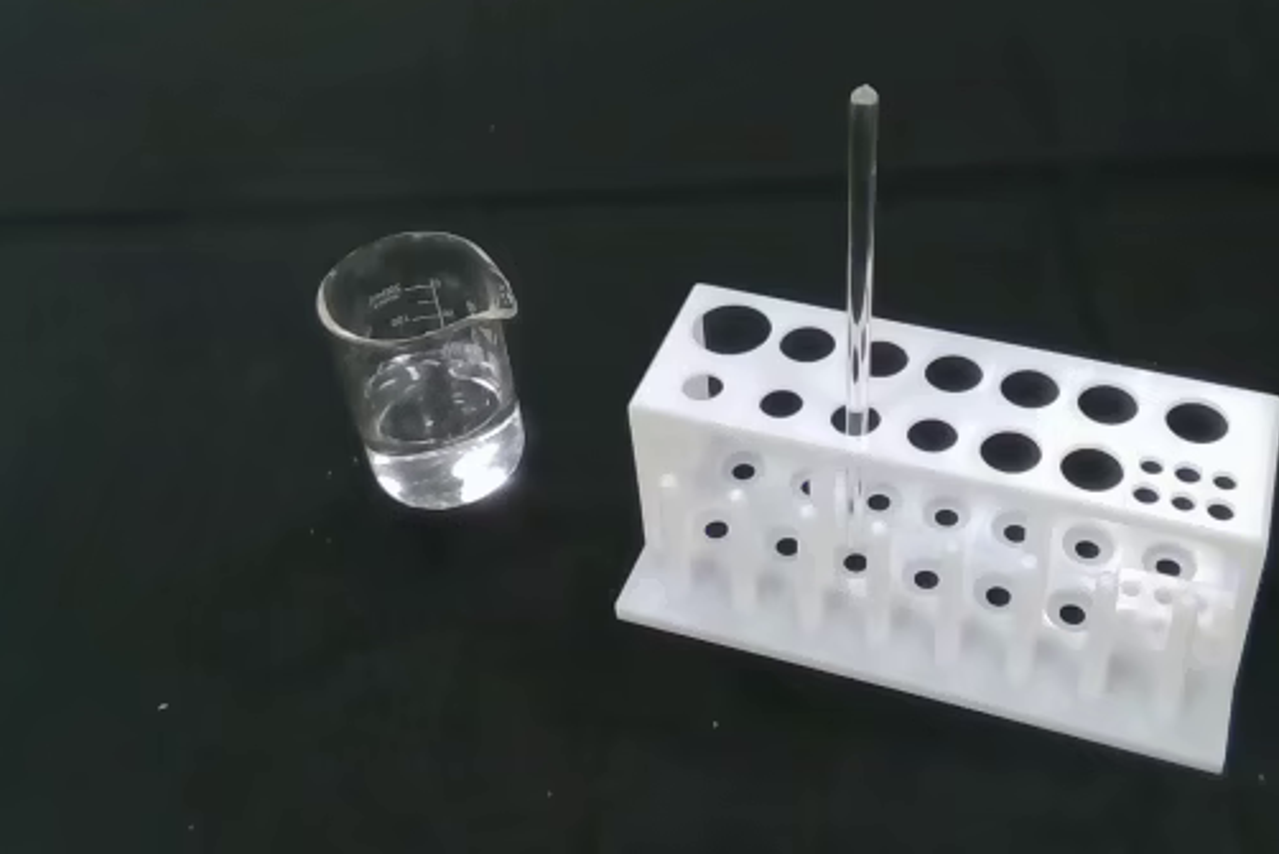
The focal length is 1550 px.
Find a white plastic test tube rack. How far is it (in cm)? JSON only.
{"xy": [1043, 562], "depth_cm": 54.1}
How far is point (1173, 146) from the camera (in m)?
0.826
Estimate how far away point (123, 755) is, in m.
0.565
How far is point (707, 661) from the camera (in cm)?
58.7
